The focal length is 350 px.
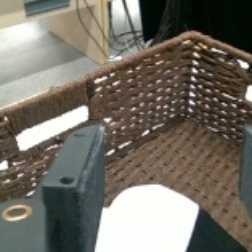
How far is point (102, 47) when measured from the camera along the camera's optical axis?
187.2 cm

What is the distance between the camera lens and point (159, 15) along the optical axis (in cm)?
169.0

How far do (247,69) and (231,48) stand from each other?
0.091 feet

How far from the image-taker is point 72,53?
2.021 m

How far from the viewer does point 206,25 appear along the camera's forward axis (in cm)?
168.6

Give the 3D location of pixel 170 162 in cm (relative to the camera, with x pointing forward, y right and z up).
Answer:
(39.6, 5.2, -4.2)

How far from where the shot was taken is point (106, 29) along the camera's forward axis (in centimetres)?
183.5

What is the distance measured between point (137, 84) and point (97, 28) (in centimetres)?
151.4

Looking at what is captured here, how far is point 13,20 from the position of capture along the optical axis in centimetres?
152.5

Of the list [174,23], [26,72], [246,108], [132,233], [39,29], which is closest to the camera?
[132,233]

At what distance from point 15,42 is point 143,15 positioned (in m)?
0.867

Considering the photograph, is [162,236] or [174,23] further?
[174,23]

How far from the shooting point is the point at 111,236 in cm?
26.4

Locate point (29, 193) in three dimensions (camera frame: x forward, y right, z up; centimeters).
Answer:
(35.6, -9.8, -6.9)

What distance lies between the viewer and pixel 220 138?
42.6 cm

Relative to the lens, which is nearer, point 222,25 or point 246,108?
point 246,108

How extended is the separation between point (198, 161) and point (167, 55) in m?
0.126
